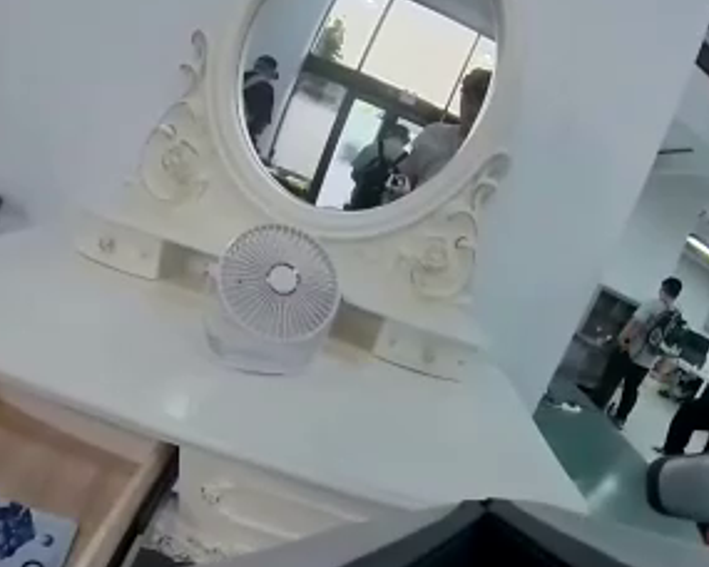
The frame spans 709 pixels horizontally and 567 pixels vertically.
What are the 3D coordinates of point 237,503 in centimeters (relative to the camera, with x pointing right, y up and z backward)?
(-14.3, -23.8, -39.7)

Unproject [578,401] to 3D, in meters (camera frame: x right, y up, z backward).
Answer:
(1.949, -1.071, -2.831)

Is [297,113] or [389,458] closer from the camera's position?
[389,458]

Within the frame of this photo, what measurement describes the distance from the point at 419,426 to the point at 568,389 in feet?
10.678

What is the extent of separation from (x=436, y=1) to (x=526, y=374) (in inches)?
32.65

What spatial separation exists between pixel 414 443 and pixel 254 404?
7.60 inches

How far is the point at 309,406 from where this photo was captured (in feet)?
1.508

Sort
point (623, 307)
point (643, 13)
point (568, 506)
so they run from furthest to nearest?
point (623, 307)
point (643, 13)
point (568, 506)

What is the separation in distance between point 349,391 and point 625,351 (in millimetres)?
3686

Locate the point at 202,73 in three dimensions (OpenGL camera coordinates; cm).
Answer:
(-28.7, 36.8, -65.8)

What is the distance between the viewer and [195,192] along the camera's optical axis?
712mm

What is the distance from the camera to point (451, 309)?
712 millimetres

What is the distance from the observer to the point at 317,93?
0.707 m

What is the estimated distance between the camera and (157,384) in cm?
41.9

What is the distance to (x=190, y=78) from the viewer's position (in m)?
0.664

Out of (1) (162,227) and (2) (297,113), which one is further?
(2) (297,113)

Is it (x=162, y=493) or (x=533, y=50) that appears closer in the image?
(x=162, y=493)

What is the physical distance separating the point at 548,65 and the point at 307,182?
20.34 inches

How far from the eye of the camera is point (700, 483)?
7.9 cm

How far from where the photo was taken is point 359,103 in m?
0.704

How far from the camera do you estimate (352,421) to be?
45.2 centimetres

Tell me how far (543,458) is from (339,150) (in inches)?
25.43

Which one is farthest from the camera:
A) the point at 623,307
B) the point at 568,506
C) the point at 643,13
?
the point at 623,307
